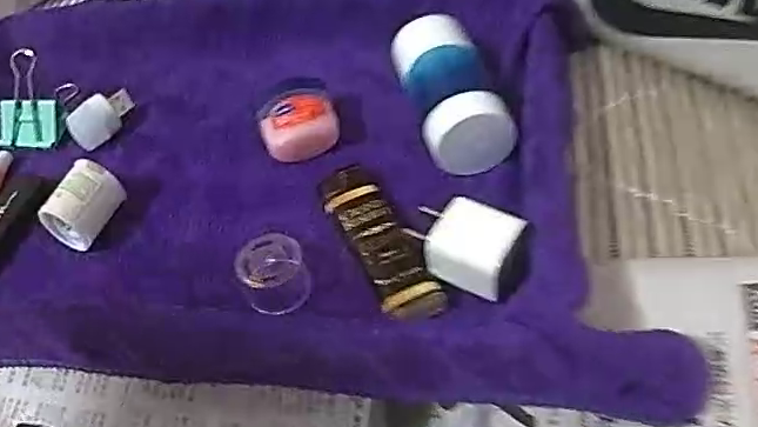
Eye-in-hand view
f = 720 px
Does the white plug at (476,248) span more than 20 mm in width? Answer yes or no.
Yes
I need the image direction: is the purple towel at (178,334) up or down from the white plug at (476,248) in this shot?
Down
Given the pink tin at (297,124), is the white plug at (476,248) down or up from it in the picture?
Down
